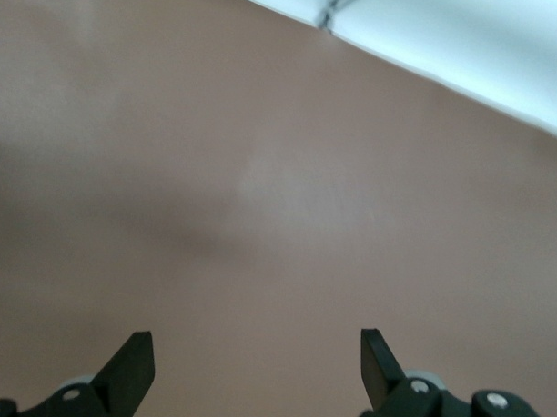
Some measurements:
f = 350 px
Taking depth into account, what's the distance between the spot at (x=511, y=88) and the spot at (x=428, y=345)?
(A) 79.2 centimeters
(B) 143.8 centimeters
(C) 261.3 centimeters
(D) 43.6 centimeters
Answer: D
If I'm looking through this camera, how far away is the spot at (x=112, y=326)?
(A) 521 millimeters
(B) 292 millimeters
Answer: A
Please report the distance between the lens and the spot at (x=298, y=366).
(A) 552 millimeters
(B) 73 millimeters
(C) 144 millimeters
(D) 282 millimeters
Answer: A
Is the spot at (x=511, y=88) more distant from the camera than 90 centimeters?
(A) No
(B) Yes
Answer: A
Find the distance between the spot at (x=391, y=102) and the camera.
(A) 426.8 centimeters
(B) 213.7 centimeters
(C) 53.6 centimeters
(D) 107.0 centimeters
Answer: C
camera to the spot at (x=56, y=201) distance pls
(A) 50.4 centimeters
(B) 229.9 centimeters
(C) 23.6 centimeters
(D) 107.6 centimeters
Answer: A
